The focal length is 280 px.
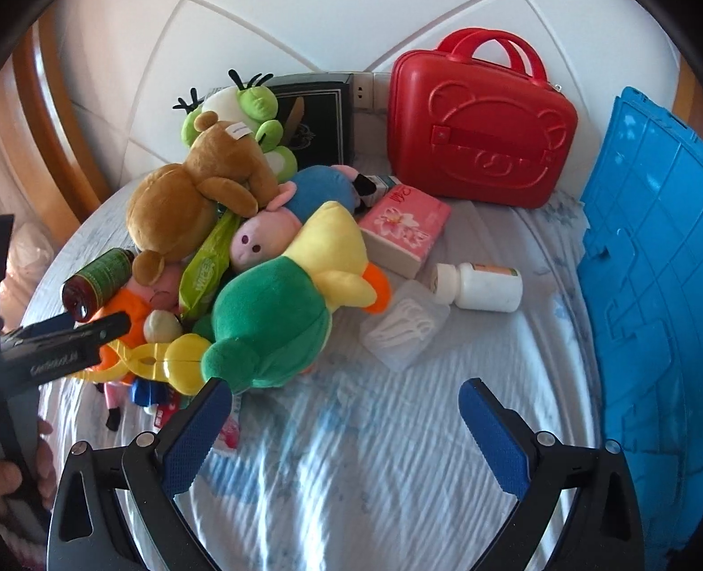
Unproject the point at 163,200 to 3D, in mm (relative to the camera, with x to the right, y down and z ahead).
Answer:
(-178, -83, 210)

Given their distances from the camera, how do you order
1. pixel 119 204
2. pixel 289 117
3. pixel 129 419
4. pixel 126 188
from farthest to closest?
1. pixel 126 188
2. pixel 119 204
3. pixel 289 117
4. pixel 129 419

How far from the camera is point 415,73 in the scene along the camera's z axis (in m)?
0.26

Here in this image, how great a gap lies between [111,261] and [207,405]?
0.27 metres

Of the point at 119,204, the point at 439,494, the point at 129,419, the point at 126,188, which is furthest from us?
the point at 126,188

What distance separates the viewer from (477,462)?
0.20 meters

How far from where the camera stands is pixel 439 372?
0.26m

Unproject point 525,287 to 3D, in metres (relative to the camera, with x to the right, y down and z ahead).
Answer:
(0.227, 0.000, 0.309)

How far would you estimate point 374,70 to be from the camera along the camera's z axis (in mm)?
385

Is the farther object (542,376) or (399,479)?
(542,376)

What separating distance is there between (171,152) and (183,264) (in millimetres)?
509

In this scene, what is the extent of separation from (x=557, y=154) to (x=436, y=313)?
32.7cm

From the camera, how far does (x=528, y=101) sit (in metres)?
0.25

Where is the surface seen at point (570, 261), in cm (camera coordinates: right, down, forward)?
(35.5, -4.4, 34.5)

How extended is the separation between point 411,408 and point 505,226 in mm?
312

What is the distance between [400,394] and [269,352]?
0.13 m

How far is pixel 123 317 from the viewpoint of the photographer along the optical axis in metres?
0.15

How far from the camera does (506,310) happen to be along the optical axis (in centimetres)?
27.4

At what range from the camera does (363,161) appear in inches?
19.47

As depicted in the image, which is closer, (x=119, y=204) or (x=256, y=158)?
(x=256, y=158)

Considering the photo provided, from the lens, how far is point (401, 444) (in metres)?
0.21

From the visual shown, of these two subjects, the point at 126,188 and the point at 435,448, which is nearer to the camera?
the point at 435,448

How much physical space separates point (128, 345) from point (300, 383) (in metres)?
0.18
